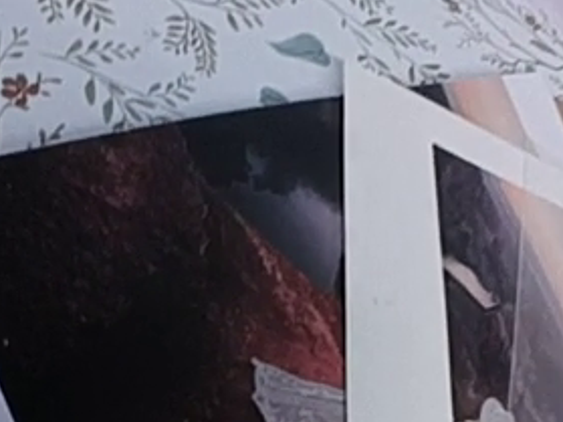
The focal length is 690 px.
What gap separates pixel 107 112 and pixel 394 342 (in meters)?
0.131

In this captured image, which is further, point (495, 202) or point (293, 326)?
point (495, 202)

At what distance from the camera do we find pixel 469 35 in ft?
1.279

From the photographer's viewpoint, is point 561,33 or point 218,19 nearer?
point 218,19

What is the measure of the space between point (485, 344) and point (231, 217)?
0.396 ft

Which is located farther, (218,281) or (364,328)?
(364,328)

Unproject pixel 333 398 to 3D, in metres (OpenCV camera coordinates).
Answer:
(0.017, 0.062, 0.222)

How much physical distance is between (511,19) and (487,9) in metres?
0.026

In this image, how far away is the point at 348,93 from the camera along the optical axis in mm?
293

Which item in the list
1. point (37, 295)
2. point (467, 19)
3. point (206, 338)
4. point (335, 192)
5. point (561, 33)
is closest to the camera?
point (37, 295)

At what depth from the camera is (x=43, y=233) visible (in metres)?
0.194

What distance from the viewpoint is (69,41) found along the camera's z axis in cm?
23.6

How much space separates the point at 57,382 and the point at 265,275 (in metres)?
0.081

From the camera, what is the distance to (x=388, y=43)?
339mm

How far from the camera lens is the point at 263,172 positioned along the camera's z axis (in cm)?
24.8

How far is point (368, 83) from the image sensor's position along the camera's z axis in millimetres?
303

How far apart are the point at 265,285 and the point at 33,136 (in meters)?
0.091

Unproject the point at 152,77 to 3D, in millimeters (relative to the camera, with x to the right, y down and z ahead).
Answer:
(-47, -49, 248)

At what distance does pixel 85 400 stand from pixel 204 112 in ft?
0.389

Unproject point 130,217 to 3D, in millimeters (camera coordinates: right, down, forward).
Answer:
(-47, 2, 212)

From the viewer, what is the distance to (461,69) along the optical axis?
0.366 metres

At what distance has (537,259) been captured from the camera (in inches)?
12.57

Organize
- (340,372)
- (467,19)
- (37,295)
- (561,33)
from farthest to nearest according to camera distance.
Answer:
(561,33) → (467,19) → (340,372) → (37,295)
